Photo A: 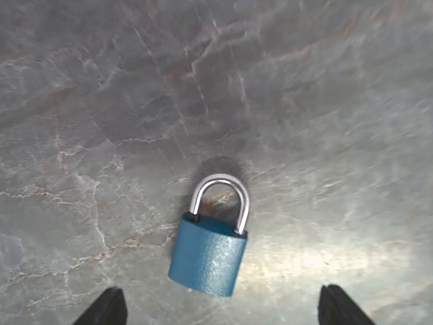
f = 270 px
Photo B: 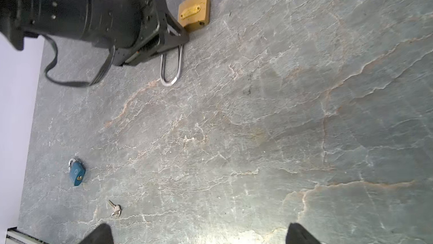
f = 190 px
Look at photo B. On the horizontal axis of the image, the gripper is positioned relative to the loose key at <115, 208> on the right.
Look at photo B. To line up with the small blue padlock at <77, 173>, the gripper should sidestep left.
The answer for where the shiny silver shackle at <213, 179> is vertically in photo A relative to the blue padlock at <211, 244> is up.
